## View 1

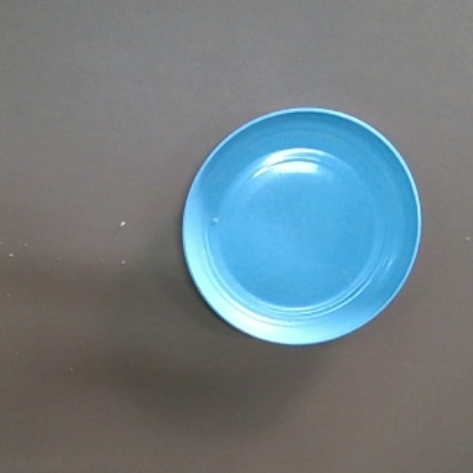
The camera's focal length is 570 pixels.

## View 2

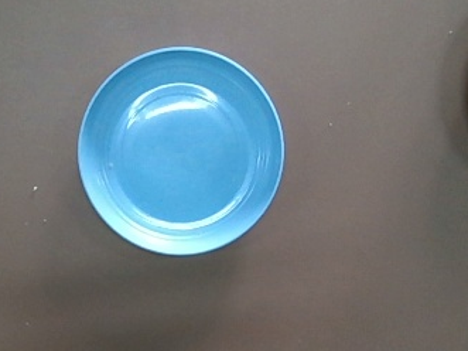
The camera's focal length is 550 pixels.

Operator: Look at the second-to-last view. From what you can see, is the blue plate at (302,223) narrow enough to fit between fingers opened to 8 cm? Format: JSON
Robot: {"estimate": false}
